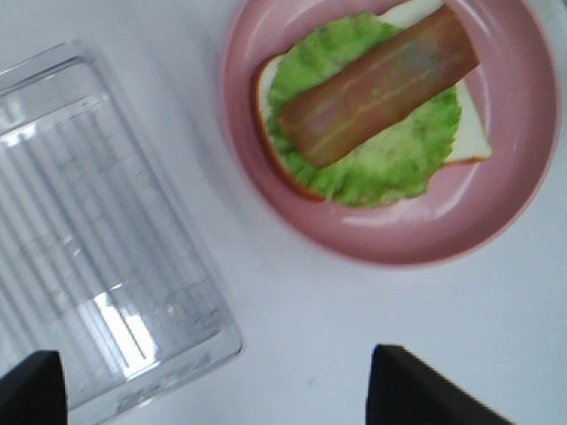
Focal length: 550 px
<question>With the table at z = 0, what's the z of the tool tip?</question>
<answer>230 millimetres</answer>
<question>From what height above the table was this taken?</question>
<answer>350 millimetres</answer>
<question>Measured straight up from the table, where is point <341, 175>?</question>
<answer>27 millimetres</answer>
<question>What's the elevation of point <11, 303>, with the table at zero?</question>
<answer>0 millimetres</answer>
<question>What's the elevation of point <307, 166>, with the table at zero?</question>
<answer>28 millimetres</answer>
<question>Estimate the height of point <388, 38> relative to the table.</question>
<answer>30 millimetres</answer>
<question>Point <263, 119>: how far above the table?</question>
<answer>24 millimetres</answer>
